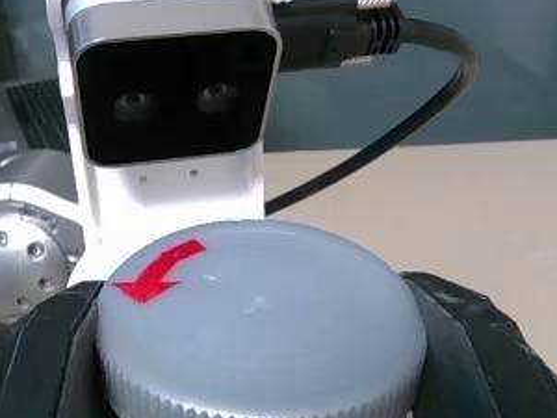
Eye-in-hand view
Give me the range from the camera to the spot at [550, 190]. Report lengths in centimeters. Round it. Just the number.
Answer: 68
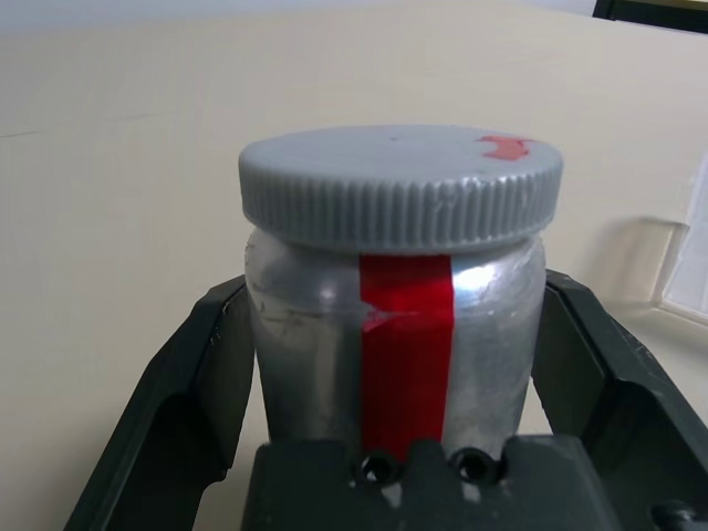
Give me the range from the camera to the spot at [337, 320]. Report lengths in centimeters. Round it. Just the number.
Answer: 8
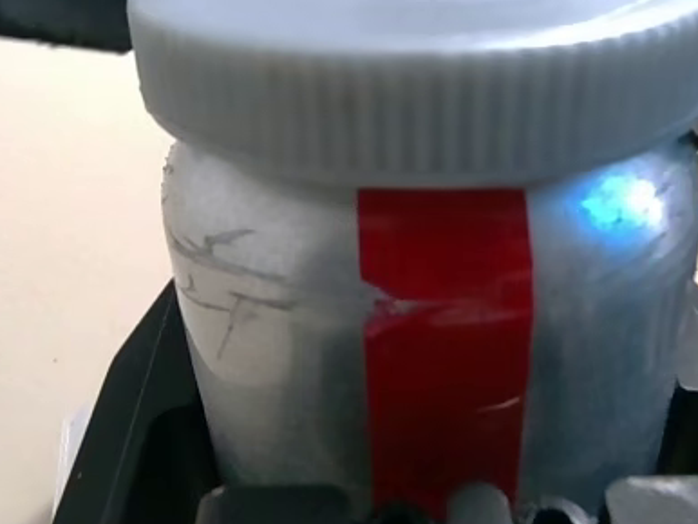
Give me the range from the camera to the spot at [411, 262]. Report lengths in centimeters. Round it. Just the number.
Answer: 6
